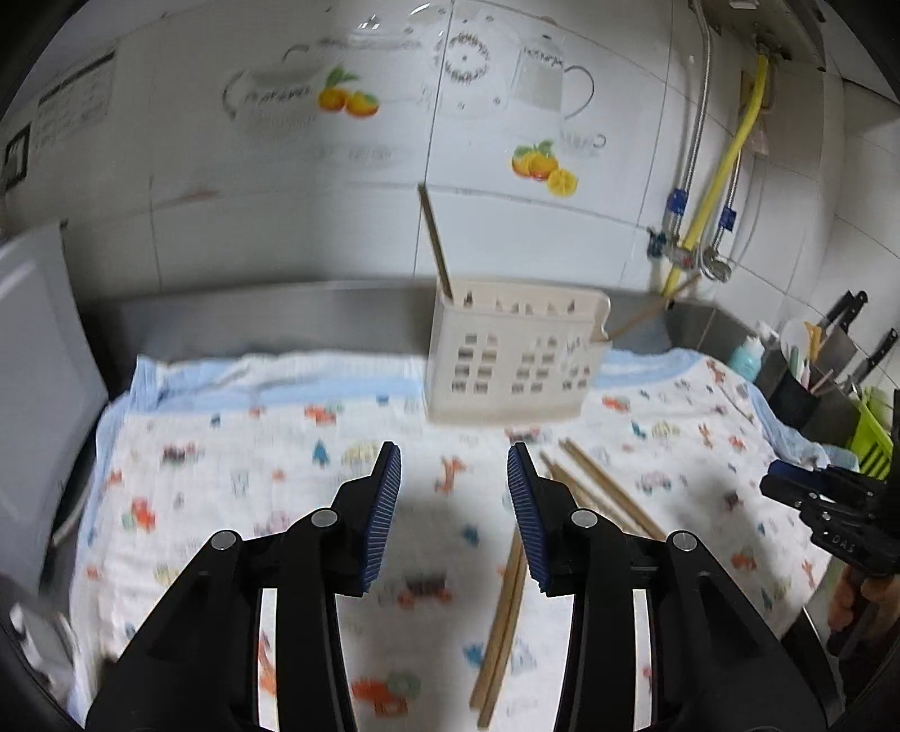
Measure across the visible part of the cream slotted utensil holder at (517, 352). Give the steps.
Physical size ≈ 15.1 cm
Edges: (513, 421), (525, 283)
Size in pixels = √((525 - 513)² + (421 - 283)²) = 139 px
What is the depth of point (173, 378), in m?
0.32
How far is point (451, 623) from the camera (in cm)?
19.9
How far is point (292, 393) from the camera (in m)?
0.37
